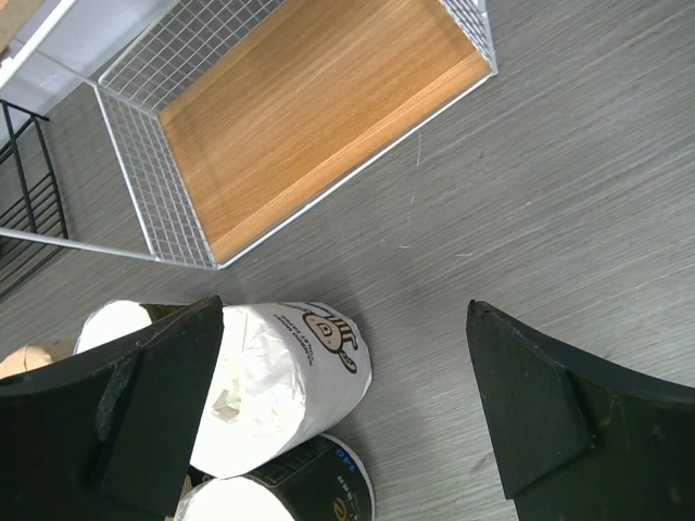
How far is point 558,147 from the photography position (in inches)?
12.08

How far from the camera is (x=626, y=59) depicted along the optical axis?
11.67 inches

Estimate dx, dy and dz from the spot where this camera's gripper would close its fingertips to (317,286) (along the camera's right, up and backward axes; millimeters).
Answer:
(-24, -5, -219)

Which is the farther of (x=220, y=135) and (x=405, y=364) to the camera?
(x=220, y=135)

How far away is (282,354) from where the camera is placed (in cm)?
24.5

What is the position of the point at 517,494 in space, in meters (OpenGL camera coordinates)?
(0.042, -0.058, -0.104)

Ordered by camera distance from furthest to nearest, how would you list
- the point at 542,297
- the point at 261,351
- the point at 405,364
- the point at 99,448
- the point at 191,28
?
1. the point at 191,28
2. the point at 405,364
3. the point at 542,297
4. the point at 261,351
5. the point at 99,448

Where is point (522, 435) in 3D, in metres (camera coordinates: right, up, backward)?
(0.041, -0.042, -0.101)

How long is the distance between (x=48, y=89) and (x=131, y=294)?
313mm

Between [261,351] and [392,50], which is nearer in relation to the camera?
[261,351]

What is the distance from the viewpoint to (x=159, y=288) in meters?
0.439

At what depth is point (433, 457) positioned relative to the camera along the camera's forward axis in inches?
12.38

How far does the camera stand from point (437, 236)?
0.334 m

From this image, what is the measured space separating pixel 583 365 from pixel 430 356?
0.800ft

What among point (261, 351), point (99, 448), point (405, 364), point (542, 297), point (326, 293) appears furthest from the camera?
point (326, 293)

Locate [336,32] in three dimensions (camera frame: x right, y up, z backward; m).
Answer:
(-0.012, 0.203, -0.376)

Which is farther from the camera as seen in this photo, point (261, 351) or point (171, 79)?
point (171, 79)

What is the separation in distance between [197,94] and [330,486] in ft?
1.254

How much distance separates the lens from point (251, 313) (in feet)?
0.848

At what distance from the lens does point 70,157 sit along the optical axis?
522mm

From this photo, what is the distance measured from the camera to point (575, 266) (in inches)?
11.56

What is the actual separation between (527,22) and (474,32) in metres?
0.044

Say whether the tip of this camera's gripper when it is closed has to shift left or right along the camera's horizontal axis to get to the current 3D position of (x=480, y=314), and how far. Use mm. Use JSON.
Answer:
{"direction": "right", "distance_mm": 44}

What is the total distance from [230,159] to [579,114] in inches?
11.72

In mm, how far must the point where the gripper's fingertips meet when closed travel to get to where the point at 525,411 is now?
69

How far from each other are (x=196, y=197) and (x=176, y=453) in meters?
0.343

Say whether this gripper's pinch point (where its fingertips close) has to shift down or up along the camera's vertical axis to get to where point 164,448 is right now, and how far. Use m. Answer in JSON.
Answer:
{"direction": "down", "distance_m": 0.029}
